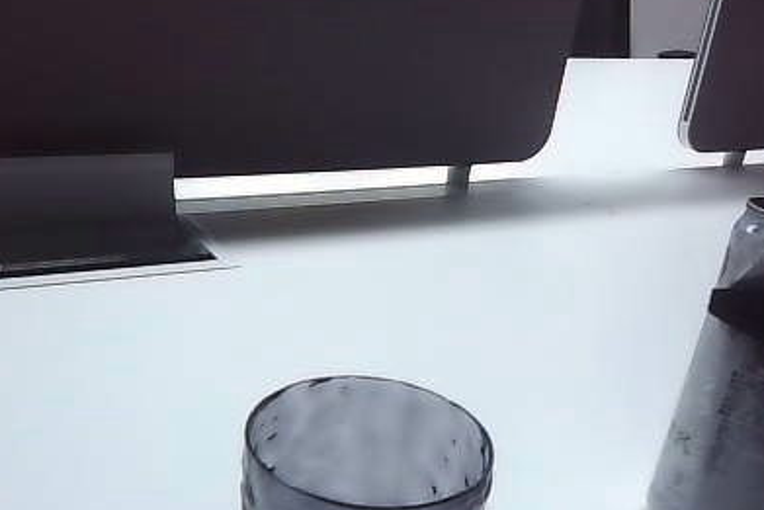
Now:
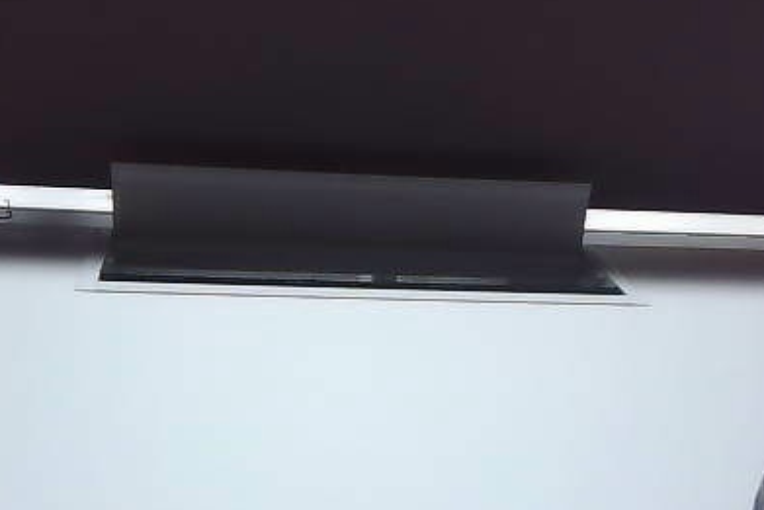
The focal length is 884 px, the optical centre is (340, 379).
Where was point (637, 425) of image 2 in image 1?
[220, 384]
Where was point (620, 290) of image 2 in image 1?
[213, 255]
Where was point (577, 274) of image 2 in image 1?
[172, 244]
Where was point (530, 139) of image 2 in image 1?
[104, 112]
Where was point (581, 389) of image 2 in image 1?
[167, 358]
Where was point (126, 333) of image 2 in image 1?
out of view
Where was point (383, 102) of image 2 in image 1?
out of view
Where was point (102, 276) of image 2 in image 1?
out of view
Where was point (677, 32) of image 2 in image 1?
out of view
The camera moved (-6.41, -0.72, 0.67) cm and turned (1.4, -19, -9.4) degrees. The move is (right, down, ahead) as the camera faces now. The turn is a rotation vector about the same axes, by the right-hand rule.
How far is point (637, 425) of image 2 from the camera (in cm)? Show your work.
Match in image 1: (220, 384)
Lens distortion: small
With the camera's turn undone = (220, 384) rotated by (-1.4, 19, 9.4) degrees = (514, 410)
Disparity in x = 514 - 637 = -123 px
Pixels from centre = 514 - 340 = 174 px
Depth = (focal length * move right - pixels from centre * move ahead) / disparity = (884 * (-6.41) - 174 * 0.67) / (-123) = (-5666.44 - 116.58) / (-123) = -5783.02 / (-123) = 47.0 cm
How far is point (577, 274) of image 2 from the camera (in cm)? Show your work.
Match in image 1: (172, 244)
Lens distortion: small
With the camera's turn undone = (172, 244) rotated by (-1.4, 19, 9.4) degrees = (489, 265)
Disparity in x = 489 - 577 = -88 px
Pixels from centre = 489 - 340 = 149 px
Depth = (focal length * move right - pixels from centre * move ahead) / disparity = (884 * (-6.41) - 149 * 0.67) / (-88) = (-5666.44 - 99.83) / (-88) = -5766.27 / (-88) = 65.5 cm
